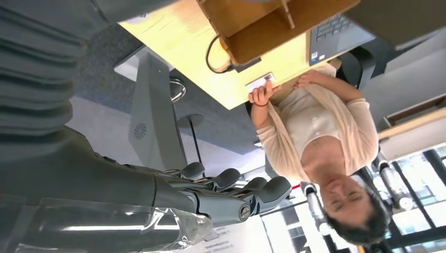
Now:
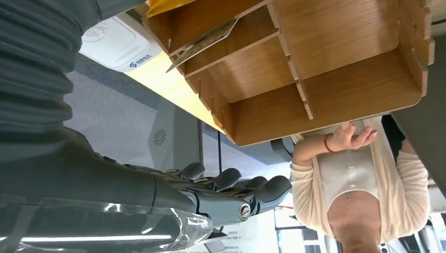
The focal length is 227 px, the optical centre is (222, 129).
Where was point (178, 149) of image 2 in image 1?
[161, 140]
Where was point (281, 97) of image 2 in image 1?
[267, 21]
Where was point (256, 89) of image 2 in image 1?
[247, 20]
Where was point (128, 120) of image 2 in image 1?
[98, 132]
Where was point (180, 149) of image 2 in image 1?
[163, 139]
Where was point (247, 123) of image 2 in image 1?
[245, 47]
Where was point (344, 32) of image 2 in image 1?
out of view
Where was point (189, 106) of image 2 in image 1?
[182, 65]
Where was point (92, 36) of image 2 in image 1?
out of view
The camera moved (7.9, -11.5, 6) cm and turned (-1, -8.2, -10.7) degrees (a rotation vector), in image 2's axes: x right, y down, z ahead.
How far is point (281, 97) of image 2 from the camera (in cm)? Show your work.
Same point in image 1: (267, 21)
Lens distortion: small
Corrected for the turn = (267, 21) rotated by (1, 8.2, 10.7) degrees = (324, 25)
Parallax in y = 25 − 97 = -72 px
Pixels from centre = 25 − 129 = -104 px
Depth = (focal length × move down − pixels from centre × move ahead) ÷ parallax = (227 × (-11.5) − (-104) × 6) ÷ (-72) = (-2610.5 − (-624)) ÷ (-72) = -1986.5 ÷ (-72) = 27.6 cm
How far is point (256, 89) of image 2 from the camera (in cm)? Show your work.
Same point in image 1: (247, 20)
Lens distortion: small
Corrected for the turn = (247, 20) rotated by (1, 8.2, 10.7) degrees = (302, 21)
Parallax in y = 21 − 89 = -68 px
Pixels from centre = 21 − 129 = -108 px
Depth = (focal length × move down − pixels from centre × move ahead) ÷ parallax = (227 × (-11.5) − (-108) × 6) ÷ (-68) = (-2610.5 − (-648)) ÷ (-68) = -1962.5 ÷ (-68) = 28.9 cm
